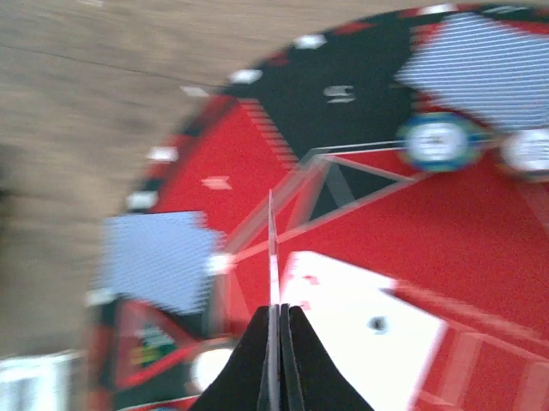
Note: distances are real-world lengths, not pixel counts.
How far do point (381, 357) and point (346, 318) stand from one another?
3.0 centimetres

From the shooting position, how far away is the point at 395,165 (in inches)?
9.01

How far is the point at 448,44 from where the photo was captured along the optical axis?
0.764ft

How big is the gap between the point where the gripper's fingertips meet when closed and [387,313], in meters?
0.14

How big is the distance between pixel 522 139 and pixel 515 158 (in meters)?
0.01

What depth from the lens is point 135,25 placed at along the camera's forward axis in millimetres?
331

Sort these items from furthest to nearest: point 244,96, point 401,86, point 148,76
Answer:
point 148,76 → point 244,96 → point 401,86

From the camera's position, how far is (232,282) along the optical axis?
243 millimetres

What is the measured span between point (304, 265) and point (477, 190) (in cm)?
12.2

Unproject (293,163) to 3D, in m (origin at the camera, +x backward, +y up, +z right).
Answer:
(-0.250, 0.031, 0.016)

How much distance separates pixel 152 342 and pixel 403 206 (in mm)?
205

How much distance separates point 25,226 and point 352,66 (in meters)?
0.33

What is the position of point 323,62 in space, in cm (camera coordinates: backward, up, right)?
(-26.1, 11.2, 4.0)

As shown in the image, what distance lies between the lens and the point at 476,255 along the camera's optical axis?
203mm

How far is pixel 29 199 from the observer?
0.32 metres

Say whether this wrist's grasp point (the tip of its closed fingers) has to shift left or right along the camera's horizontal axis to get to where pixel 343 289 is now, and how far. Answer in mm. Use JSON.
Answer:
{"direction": "right", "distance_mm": 45}

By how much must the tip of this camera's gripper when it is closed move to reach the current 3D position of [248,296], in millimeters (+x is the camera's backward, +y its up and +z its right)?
(-143, -31, -19)

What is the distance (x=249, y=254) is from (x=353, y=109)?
5.19 inches

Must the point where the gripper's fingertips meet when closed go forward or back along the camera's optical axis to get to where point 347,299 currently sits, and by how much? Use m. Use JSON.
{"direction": "forward", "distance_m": 0.122}

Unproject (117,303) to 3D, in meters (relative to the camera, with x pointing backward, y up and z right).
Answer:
(-0.265, -0.078, -0.124)

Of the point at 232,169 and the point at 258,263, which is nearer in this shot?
the point at 258,263

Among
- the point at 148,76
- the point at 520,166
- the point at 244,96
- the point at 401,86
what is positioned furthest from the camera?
the point at 148,76

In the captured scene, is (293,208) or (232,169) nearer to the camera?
(293,208)

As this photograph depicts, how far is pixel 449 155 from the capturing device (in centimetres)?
21.1

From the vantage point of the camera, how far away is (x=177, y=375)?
0.24 metres

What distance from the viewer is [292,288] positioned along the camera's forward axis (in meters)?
0.23

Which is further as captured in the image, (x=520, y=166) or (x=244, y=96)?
(x=244, y=96)
